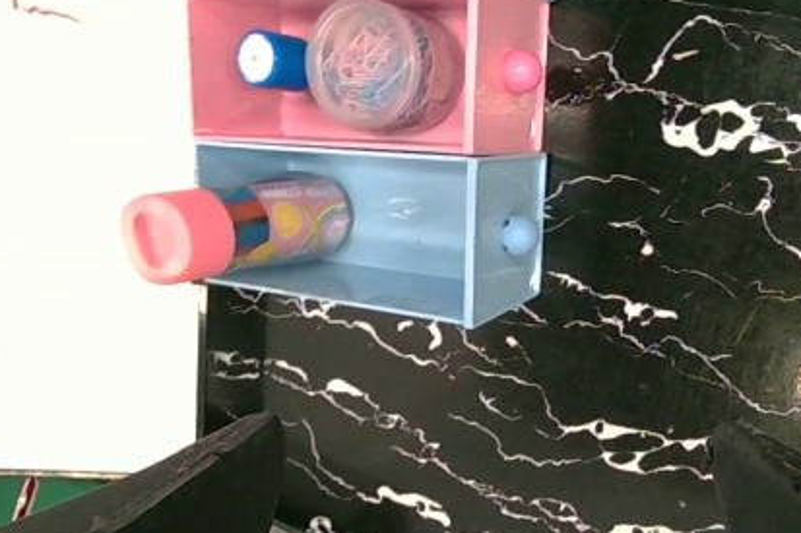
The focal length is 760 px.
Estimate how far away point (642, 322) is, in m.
0.38
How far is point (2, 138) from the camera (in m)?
0.42
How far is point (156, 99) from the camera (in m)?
0.43
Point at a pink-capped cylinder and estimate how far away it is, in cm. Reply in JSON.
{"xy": [196, 233], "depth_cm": 33.2}
